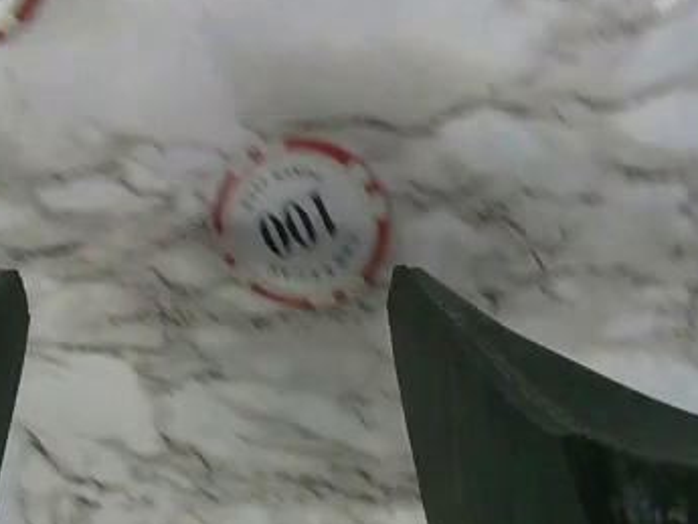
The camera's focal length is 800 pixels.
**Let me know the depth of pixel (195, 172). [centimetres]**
18.3

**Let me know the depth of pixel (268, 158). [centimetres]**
18.0

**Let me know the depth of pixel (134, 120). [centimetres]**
18.0

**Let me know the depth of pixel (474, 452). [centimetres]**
10.5

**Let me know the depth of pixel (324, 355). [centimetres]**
19.6

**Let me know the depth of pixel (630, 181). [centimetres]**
17.4

